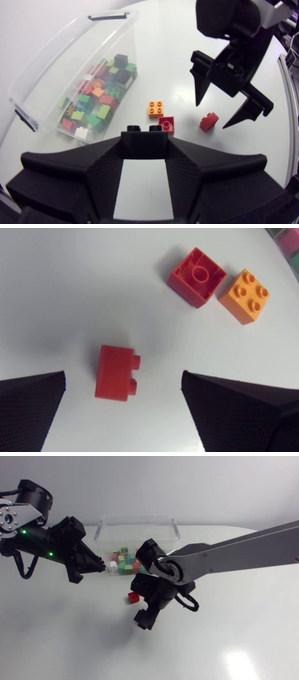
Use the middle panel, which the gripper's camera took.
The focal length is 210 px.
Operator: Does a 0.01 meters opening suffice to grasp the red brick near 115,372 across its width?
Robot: nope
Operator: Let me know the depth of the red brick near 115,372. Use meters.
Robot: 0.115
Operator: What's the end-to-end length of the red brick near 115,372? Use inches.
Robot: 1.2
